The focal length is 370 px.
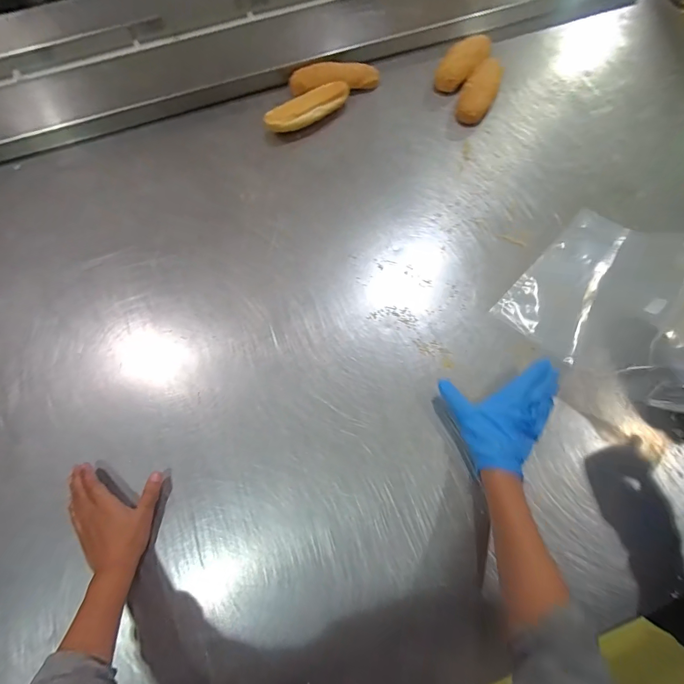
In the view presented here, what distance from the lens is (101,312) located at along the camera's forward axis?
0.609 m

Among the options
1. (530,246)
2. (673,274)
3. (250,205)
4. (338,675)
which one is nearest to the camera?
(338,675)

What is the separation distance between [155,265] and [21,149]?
0.426 meters

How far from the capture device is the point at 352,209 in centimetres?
68.6

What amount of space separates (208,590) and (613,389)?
60.0 centimetres

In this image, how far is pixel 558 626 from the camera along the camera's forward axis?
0.316 meters

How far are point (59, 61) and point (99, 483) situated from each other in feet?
2.987

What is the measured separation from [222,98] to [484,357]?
0.735 m

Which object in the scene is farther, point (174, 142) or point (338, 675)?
point (174, 142)

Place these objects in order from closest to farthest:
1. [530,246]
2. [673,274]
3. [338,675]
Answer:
[338,675]
[673,274]
[530,246]

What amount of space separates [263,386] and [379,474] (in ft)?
0.695

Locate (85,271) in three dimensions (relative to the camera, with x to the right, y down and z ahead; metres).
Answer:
(-0.451, -0.125, 0.650)

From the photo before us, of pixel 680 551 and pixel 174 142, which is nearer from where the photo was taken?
pixel 680 551

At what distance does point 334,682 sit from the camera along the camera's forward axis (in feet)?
1.394

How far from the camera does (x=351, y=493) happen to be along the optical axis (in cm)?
50.4

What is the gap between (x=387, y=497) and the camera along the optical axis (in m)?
0.497

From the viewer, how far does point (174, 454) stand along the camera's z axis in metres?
0.529

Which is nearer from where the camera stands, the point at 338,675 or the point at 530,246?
the point at 338,675

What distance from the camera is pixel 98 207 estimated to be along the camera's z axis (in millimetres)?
685

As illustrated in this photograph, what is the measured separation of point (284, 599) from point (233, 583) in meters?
0.068

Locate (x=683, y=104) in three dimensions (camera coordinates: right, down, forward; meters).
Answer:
(0.675, -0.469, 0.730)

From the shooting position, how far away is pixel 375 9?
86.4cm

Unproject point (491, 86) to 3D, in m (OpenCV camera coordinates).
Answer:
(0.288, -0.491, 0.712)
